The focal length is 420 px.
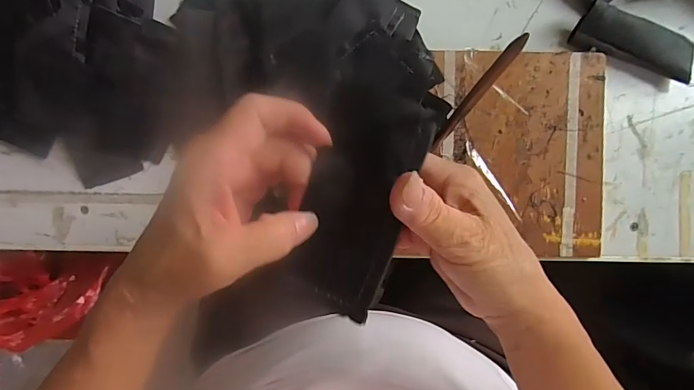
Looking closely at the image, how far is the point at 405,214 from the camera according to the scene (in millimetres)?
195

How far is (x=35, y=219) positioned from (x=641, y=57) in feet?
1.794

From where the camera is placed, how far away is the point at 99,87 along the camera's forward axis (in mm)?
359

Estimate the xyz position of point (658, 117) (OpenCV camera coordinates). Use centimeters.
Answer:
(27.9, -6.9, 36.3)

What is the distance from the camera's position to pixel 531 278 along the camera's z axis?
0.215m

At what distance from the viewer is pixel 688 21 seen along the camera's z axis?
35.6 cm

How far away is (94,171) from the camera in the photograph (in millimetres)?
378

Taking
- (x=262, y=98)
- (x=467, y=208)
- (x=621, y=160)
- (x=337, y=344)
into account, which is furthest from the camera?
(x=621, y=160)

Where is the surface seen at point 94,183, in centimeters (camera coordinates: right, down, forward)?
(-22.7, -1.0, 38.2)

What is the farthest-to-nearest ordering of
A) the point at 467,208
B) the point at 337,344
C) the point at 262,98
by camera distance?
the point at 337,344
the point at 467,208
the point at 262,98

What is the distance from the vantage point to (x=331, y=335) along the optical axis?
0.338 m

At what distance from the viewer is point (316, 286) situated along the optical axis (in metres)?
0.222

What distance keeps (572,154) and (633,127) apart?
67 mm

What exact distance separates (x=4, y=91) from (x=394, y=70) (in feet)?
1.098

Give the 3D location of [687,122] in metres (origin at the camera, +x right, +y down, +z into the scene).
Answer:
(0.304, -0.065, 0.361)

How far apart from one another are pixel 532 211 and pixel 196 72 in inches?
12.45

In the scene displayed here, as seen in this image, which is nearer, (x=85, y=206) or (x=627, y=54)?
(x=627, y=54)

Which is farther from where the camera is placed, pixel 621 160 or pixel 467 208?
pixel 621 160

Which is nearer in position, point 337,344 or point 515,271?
point 515,271

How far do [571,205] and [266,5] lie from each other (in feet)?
1.028

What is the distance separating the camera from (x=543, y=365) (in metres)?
0.234

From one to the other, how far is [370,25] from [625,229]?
0.288m

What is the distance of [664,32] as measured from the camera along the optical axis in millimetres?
339
